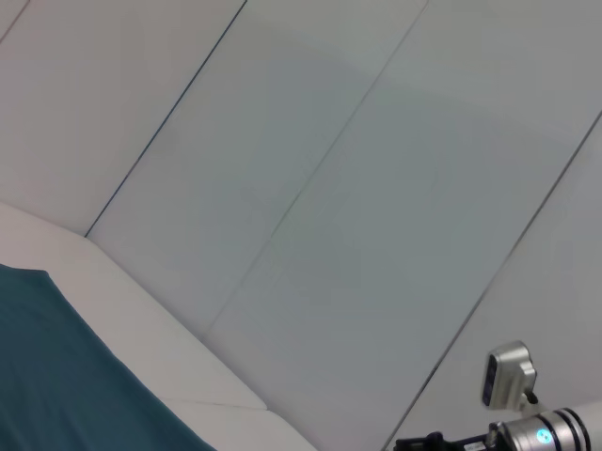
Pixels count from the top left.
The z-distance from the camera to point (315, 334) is 100.1 cm.
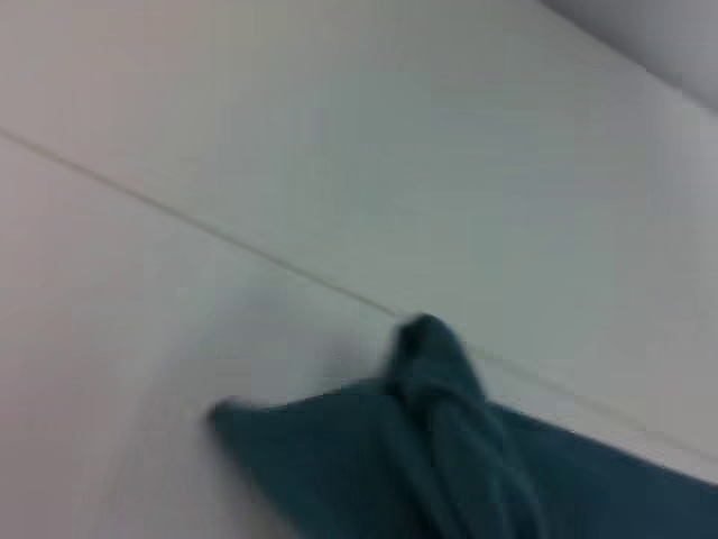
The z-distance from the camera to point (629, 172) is 62.6 cm.
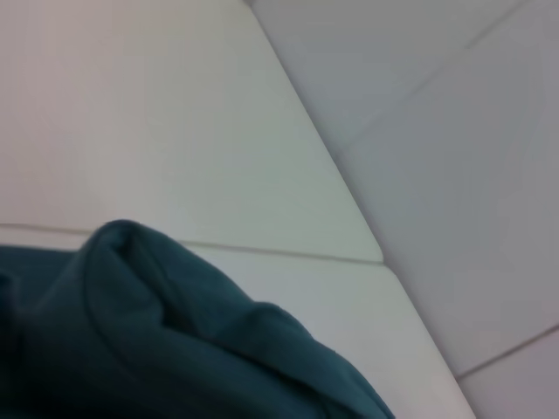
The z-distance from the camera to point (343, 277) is 64.5 cm.
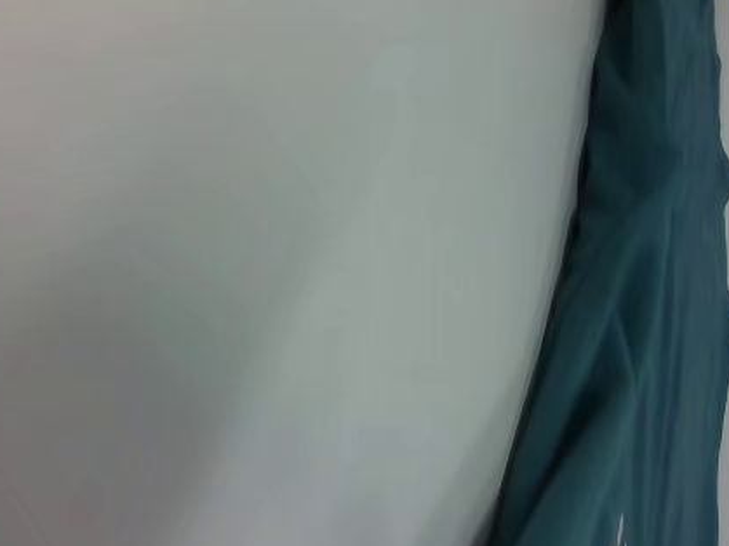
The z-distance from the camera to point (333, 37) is 16.7 cm.
